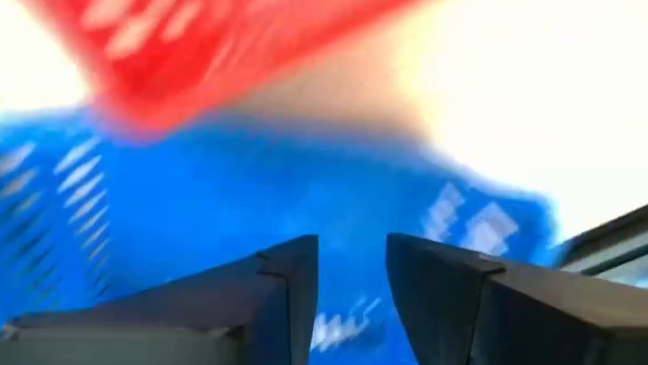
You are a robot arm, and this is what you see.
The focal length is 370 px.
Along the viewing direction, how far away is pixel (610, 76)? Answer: 5.8 in.
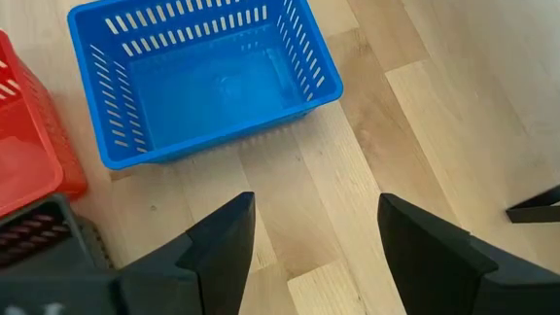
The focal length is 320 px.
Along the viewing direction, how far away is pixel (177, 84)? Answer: 10.0 in.
